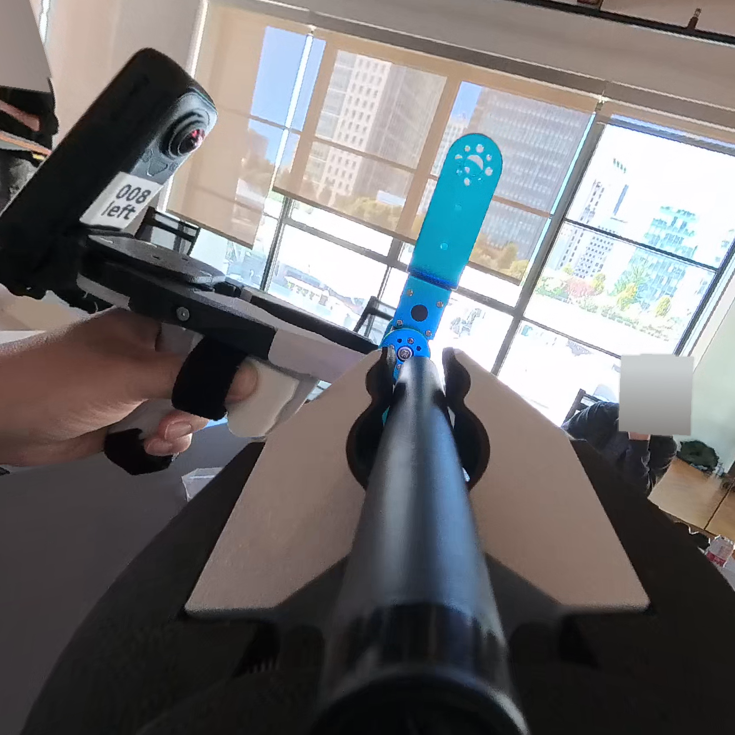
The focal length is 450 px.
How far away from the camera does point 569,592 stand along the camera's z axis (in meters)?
0.060

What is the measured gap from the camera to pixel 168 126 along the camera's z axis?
217 millimetres

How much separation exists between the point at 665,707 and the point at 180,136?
0.260 m

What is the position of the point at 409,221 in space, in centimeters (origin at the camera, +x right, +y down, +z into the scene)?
(42.8, -121.7, 387.7)

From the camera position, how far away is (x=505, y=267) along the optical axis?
3524 mm

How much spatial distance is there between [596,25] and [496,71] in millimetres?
730

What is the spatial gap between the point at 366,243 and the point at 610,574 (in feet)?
13.773

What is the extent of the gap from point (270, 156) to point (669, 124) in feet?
10.683

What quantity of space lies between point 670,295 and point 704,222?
51.7 centimetres

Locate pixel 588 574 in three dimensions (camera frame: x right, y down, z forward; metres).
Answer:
(0.034, 0.032, 0.062)

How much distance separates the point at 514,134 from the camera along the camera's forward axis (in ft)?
11.132

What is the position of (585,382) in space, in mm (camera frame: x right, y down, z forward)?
(1760, 137, 3306)

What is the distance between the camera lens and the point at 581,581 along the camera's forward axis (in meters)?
0.061

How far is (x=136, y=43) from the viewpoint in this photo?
4739mm

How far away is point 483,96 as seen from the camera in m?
3.481

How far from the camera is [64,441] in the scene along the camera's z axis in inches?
9.19

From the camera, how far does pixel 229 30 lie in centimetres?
439.2
